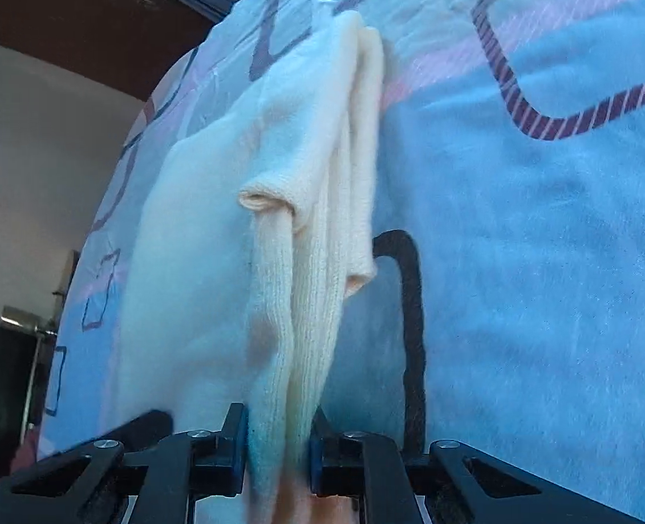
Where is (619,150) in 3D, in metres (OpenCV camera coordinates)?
(0.086, -0.035, 0.098)

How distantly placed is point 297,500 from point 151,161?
401 mm

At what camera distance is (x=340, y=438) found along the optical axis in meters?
0.098

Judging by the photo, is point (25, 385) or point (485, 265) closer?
point (485, 265)

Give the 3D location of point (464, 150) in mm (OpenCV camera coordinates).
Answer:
(50, -40, 141)

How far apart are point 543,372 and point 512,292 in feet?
0.083

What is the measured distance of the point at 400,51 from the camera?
174mm

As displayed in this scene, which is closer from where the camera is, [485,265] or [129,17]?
[485,265]

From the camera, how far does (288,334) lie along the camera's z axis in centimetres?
11.9

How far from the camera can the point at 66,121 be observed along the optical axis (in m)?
2.103

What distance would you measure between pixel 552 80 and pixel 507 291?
73mm

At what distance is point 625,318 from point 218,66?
39.6cm

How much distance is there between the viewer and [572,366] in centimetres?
9.5

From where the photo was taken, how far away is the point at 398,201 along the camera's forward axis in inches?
6.23

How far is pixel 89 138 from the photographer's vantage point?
219.4 cm

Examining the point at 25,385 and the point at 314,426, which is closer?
the point at 314,426

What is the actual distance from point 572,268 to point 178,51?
2.406 metres

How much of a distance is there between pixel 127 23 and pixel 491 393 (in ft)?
7.958

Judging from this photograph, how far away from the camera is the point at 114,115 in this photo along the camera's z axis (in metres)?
2.316

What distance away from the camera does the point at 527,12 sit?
4.79 inches

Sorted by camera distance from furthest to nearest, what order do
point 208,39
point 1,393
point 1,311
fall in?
point 1,311 > point 1,393 > point 208,39

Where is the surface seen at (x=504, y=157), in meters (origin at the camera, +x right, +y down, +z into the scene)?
(0.060, -0.035, 0.128)

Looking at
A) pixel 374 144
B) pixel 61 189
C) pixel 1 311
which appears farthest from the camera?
pixel 61 189
